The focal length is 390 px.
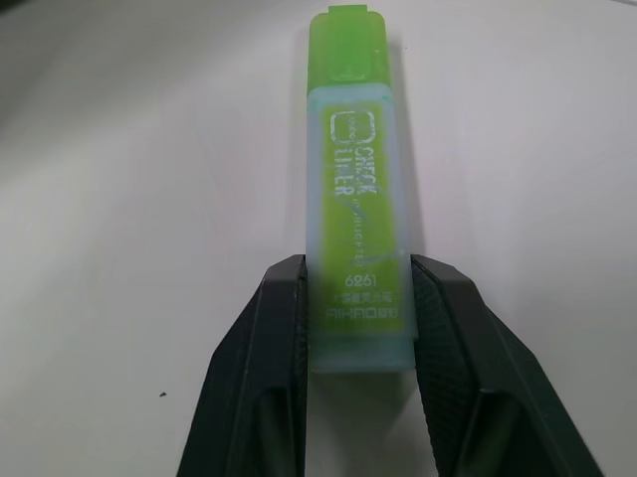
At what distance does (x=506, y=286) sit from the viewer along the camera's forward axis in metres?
0.099

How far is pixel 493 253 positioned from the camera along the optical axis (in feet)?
0.337

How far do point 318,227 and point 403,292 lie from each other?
0.93 inches

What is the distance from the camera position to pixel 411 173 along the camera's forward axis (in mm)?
114

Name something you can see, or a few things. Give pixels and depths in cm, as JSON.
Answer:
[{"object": "highlighter", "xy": [355, 199], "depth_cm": 9.2}]

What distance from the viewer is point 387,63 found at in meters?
0.111

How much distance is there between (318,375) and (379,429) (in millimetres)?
18

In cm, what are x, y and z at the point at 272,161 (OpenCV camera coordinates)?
(-1.3, -2.4, 12.2)

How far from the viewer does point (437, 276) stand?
75mm

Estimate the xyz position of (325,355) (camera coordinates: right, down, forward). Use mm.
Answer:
(3, 24, 81)

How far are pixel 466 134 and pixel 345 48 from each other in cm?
4.4

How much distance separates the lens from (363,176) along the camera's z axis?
0.308 feet

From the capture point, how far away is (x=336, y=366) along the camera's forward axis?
8.1 centimetres

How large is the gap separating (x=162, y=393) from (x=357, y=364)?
50 mm

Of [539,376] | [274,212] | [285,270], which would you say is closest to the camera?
[539,376]

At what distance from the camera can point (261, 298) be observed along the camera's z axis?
0.236ft

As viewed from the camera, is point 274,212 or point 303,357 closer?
point 303,357

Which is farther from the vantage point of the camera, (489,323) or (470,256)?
(470,256)
